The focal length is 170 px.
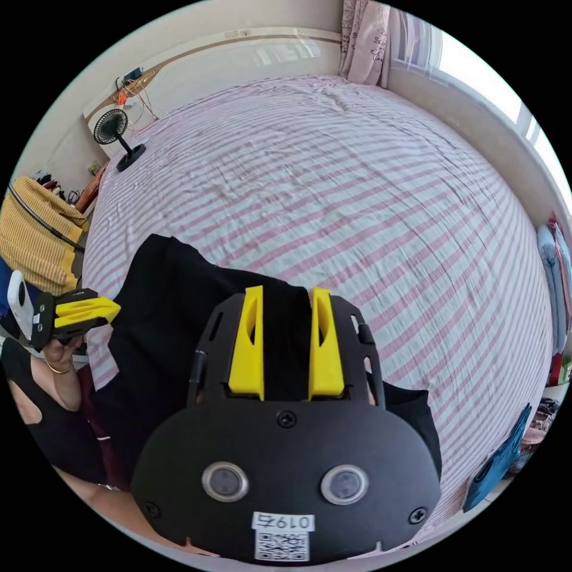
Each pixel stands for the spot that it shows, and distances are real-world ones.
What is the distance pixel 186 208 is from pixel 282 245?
0.851 ft

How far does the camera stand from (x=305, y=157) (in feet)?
1.105

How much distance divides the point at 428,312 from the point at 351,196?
255 mm

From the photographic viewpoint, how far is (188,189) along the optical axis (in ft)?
1.111

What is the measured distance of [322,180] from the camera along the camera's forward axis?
30.9 cm

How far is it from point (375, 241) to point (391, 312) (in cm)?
12.1

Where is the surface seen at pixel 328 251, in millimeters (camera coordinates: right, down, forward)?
(64, -64, 254)

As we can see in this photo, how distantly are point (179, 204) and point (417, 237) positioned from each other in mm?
524

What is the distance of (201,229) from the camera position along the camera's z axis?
297 millimetres

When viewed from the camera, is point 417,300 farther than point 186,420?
Yes

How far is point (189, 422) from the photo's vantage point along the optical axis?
4.1 cm

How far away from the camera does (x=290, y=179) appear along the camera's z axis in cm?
31.6

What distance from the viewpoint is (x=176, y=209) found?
323mm

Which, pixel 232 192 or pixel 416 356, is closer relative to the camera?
pixel 416 356

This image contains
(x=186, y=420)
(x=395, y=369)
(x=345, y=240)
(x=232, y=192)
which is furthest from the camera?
(x=232, y=192)

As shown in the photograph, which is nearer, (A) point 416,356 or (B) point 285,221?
(A) point 416,356

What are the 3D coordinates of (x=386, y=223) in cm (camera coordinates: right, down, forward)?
(18.2, -12.5, 26.4)

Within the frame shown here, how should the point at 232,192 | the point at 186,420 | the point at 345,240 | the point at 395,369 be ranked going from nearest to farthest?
1. the point at 186,420
2. the point at 395,369
3. the point at 345,240
4. the point at 232,192

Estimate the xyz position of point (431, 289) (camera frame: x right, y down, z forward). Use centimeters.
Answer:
(24.1, -0.4, 22.2)

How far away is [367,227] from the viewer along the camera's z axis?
26.4 centimetres

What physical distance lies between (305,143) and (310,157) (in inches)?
3.19

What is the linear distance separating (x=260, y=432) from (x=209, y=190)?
43.9 centimetres

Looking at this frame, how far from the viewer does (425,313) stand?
8.35 inches
